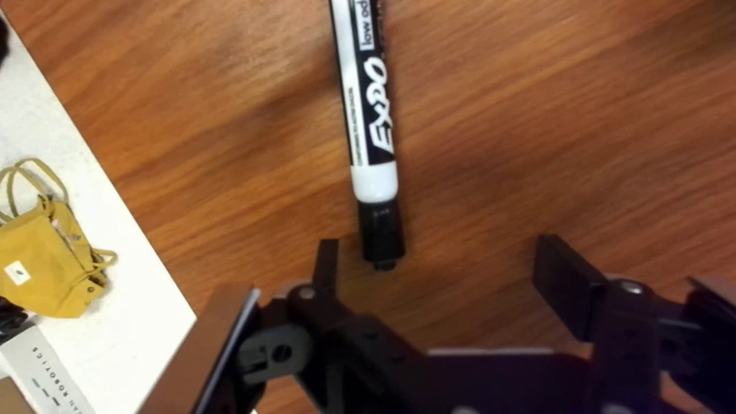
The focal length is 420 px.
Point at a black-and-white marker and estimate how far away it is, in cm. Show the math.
Position in the image: (371, 127)
Edges: (346, 136), (392, 131)
Size in the image = √((392 - 346)² + (136 - 131)²) = 46 px
Actual size ≈ 1.6 cm
Depth = focal length × actual size / size in the image = 420 × 1.6 / 46 = 14.6 cm
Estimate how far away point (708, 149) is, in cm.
15.3
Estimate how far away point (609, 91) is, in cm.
15.2
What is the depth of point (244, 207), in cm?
17.9
